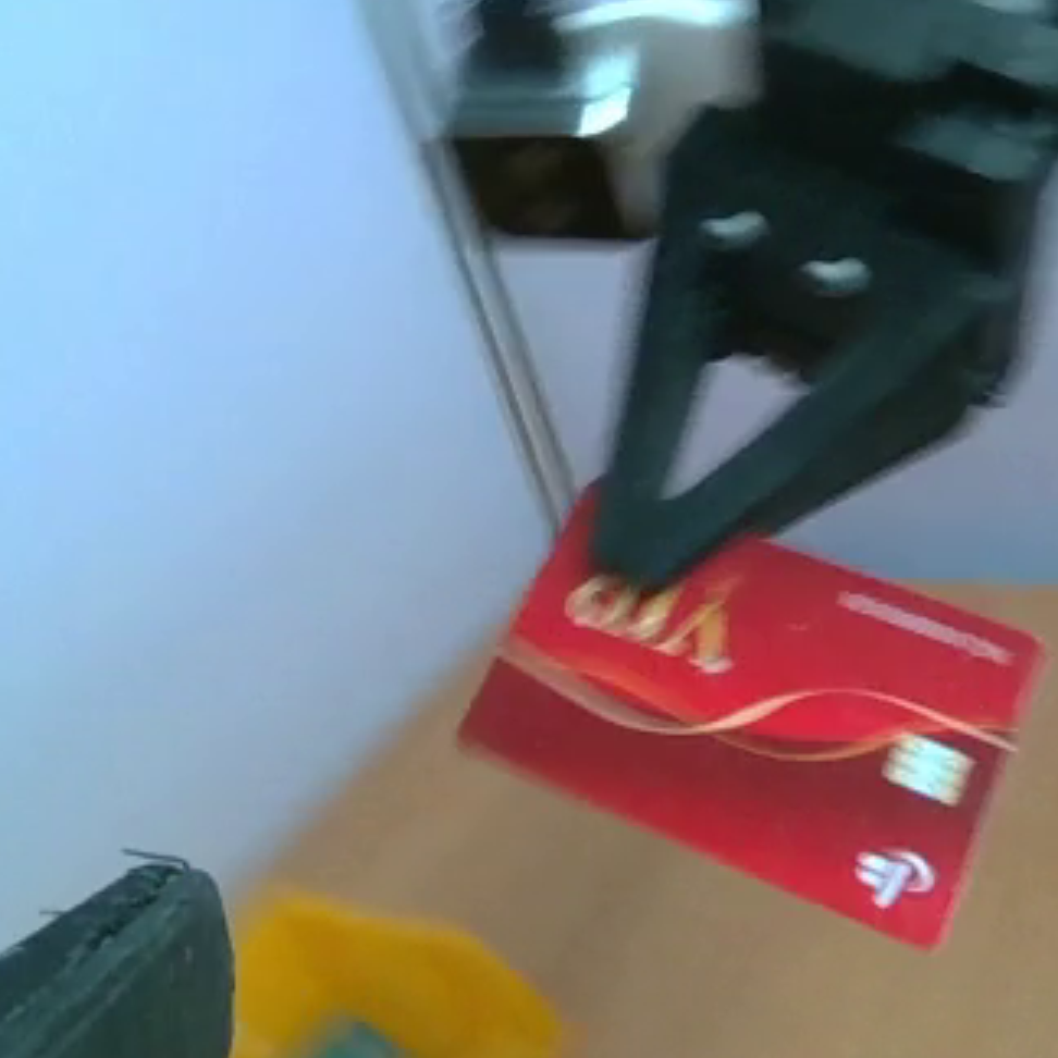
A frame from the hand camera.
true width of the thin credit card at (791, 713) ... 5.3 cm
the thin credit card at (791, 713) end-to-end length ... 8.5 cm
